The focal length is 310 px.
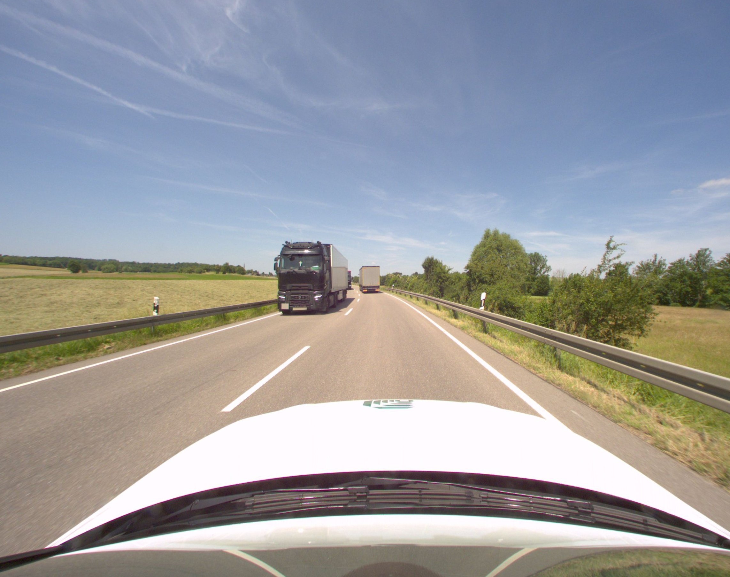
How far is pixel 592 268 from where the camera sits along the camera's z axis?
34.5ft

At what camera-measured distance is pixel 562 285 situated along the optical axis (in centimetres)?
1400

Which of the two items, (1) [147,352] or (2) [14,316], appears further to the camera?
(2) [14,316]

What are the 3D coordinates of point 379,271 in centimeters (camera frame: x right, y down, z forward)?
(221, -244, 4401)

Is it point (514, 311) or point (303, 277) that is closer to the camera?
point (303, 277)

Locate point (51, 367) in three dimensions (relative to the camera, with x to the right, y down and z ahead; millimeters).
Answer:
(-6095, 1511, 6509)

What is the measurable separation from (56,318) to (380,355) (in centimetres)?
2948

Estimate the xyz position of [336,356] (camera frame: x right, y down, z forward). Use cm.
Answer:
(-59, 144, 673)

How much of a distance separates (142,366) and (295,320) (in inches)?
310

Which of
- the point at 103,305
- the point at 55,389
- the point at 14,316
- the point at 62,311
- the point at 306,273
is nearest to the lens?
the point at 55,389

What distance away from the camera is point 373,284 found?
44303 mm

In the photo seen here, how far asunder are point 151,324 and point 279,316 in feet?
22.0

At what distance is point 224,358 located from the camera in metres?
6.81

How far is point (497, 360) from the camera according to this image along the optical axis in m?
5.89

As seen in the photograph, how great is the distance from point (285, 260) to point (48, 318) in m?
20.4

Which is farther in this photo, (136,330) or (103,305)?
(103,305)

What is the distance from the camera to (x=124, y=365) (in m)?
6.48

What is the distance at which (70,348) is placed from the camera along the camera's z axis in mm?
8753

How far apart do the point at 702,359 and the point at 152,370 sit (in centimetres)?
2248

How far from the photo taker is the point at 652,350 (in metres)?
16.1

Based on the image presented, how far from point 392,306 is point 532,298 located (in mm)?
9308

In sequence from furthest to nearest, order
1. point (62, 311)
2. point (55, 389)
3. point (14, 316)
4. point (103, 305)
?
1. point (103, 305)
2. point (62, 311)
3. point (14, 316)
4. point (55, 389)

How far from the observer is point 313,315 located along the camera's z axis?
16267mm
